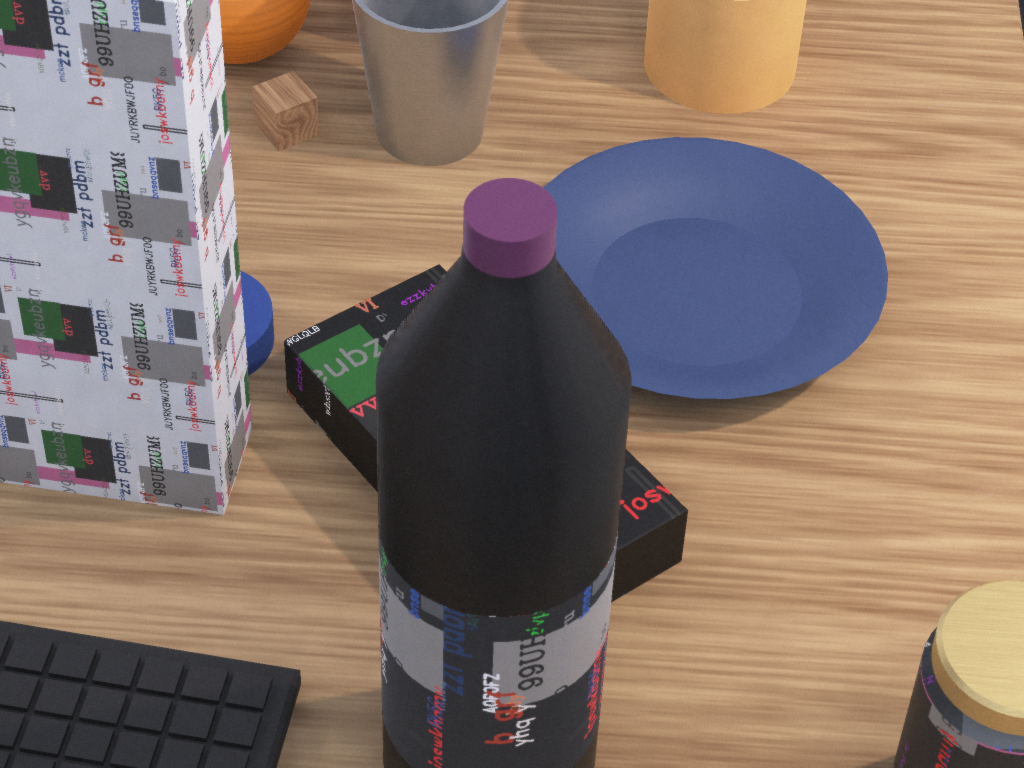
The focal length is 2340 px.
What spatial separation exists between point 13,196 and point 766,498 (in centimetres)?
36.9

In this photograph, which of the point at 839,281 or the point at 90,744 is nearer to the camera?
the point at 90,744

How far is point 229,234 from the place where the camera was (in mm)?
990

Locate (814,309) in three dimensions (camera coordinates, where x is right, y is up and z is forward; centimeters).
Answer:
(14.9, 3.7, 115.0)

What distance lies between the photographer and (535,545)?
80.4 cm

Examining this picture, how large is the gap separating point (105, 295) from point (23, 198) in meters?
0.057

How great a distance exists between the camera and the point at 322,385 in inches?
42.11

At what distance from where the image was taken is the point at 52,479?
3.479 feet

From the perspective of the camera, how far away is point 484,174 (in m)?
1.221

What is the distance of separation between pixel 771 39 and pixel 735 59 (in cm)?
2.1

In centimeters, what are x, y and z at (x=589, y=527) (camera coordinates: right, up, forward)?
(2.7, -5.0, 81.5)

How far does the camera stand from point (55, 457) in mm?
1049

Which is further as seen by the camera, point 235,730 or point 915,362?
point 915,362

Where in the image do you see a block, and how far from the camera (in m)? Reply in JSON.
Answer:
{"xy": [285, 110], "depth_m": 1.212}

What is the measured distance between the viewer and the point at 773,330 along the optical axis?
1144mm

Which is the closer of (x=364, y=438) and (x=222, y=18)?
(x=364, y=438)

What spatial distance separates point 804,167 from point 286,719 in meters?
0.414

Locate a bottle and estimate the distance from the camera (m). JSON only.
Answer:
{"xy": [498, 501], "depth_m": 0.785}

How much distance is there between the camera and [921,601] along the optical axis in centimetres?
103.8
